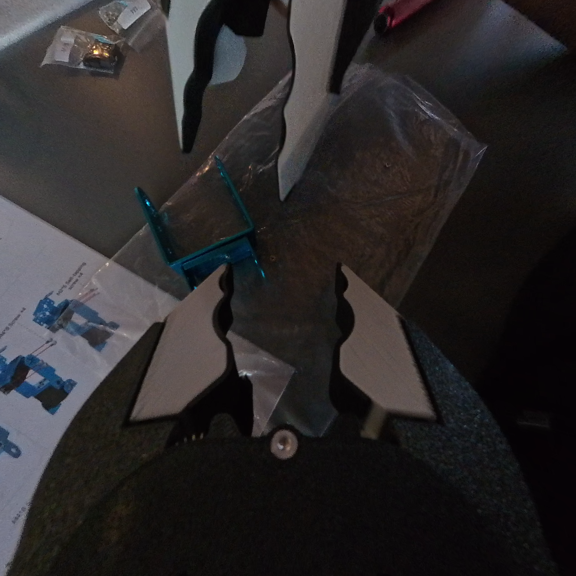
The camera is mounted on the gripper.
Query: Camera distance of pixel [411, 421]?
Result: Around 6.0 cm
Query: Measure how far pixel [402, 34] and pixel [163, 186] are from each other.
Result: Around 25.8 cm
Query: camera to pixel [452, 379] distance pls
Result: Around 7.0 cm
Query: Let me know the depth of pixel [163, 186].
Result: Around 17.8 cm
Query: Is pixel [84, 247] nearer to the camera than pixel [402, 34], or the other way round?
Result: Pixel [84, 247]
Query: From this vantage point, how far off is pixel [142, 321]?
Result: Around 15.5 cm
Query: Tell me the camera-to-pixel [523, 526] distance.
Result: Around 4.4 cm
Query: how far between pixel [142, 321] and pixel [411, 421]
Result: Around 15.7 cm
